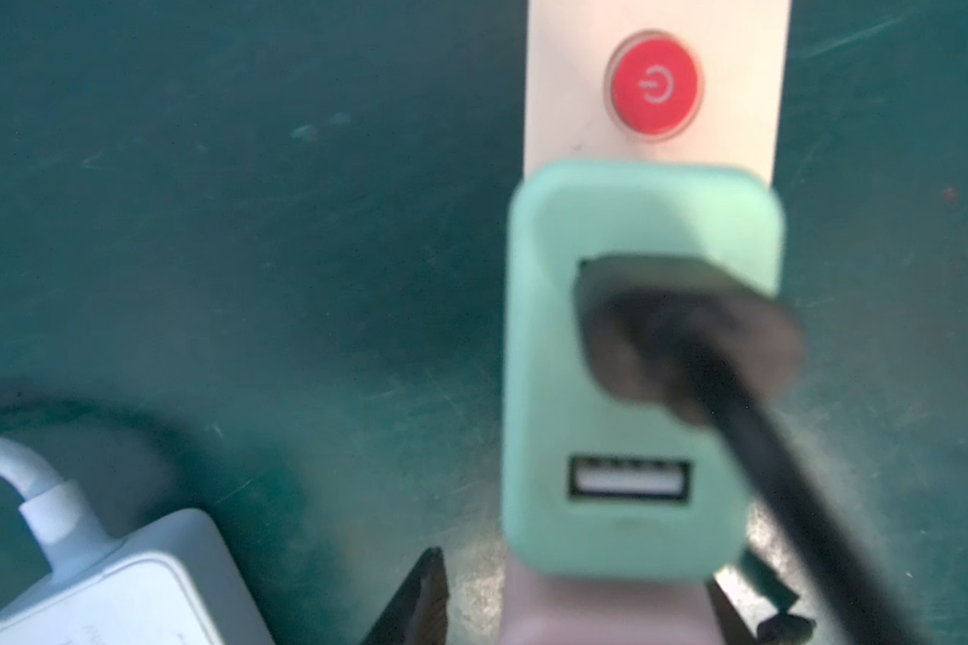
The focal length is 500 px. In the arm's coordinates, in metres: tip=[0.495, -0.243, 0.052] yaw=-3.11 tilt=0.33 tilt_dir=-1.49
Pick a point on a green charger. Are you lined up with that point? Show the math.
Green charger: at (626, 496)
Spot straight below the gripper: (557, 463)
Offset right in the image ≈ 0.007 m
Offset up in the image ≈ 0.036 m (as if seen from straight overhead; perspective puts the point's pixel below the landing spot)
Image right, in the arm's axes = (cos(yaw), sin(yaw)) = (cos(-3.11), sin(-3.11)) = (-1.000, -0.032)
Image up, in the arm's axes = (-sin(yaw), cos(yaw)) = (0.032, -1.000)
Move = offset right · image right + offset up · image up = 0.007 · (-1.000, -0.032) + 0.036 · (0.032, -1.000) = (-0.006, -0.036) m
Target = tip + move = (0.495, -0.243) + (-0.006, -0.036) = (0.489, -0.279) m
Distance to move = √((-0.006)² + (-0.036)²) = 0.036 m
Lined up (within 0.02 m)? 0.036 ≥ 0.02, so no
